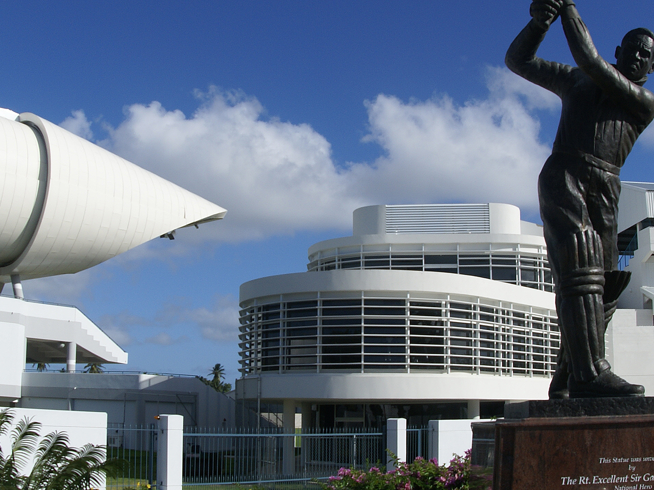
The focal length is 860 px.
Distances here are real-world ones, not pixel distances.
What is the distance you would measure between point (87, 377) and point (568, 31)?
31.4 m

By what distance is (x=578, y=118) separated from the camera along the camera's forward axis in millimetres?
6239

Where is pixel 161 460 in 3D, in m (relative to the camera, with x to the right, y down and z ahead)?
(-2.56, 3.35, 13.28)

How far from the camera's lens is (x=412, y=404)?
32.4 m

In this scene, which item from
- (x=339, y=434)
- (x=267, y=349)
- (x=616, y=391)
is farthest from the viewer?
(x=267, y=349)

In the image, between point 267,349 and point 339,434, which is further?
point 267,349

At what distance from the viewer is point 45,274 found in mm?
39400

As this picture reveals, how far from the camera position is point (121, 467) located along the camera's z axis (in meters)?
8.73

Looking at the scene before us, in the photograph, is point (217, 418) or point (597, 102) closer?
point (597, 102)

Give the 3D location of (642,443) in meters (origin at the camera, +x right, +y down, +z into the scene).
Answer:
(1.96, 1.23, 5.34)

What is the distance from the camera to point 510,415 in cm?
572

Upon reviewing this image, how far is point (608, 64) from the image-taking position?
19.8 feet

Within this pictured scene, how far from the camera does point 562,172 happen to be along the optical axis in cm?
620

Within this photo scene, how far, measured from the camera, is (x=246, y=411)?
34.1 metres

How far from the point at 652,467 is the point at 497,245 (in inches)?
1372

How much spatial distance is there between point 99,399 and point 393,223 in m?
15.8

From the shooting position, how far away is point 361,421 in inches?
1259

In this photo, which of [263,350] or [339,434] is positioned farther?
[263,350]

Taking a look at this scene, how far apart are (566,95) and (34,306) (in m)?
32.2

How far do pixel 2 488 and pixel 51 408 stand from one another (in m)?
30.6

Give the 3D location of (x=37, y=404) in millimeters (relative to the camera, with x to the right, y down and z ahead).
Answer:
(-11882, 6579, 35068)

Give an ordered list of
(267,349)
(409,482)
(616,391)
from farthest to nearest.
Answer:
1. (267,349)
2. (409,482)
3. (616,391)

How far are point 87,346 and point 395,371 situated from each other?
1488 cm
